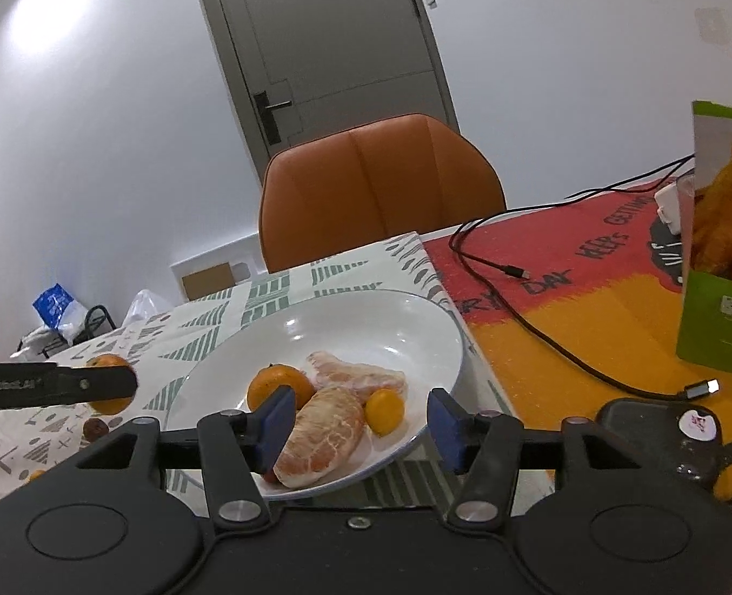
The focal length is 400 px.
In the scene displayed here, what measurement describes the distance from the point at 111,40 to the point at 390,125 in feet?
4.978

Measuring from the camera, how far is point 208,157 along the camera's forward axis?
5.160ft

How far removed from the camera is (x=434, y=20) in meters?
1.363

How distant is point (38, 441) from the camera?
0.305 m

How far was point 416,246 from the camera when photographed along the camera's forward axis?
456 mm

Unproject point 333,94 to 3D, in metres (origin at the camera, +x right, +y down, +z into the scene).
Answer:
(-0.131, -0.844, 1.530)

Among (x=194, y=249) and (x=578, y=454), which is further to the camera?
(x=194, y=249)

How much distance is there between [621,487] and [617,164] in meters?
0.903

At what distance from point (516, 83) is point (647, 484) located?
48.90 inches

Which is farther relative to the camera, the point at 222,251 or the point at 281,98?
the point at 222,251

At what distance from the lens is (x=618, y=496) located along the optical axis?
53mm

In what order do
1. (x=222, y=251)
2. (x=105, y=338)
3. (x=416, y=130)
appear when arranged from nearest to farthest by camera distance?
(x=105, y=338), (x=416, y=130), (x=222, y=251)

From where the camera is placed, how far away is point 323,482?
0.203 m

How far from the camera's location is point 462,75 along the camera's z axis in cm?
136.3

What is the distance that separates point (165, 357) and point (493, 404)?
1.143 ft

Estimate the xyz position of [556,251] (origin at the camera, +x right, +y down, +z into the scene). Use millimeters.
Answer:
(205, -50, 401)

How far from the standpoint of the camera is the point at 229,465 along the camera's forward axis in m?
0.069

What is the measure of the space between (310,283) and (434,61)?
147.8 cm

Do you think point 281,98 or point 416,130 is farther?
point 281,98

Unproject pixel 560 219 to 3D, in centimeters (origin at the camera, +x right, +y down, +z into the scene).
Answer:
(24.9, -9.9, 47.0)

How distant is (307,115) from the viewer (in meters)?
1.553

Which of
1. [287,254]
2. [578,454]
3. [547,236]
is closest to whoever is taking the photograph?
[578,454]

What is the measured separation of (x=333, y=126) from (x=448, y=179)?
39.27 inches
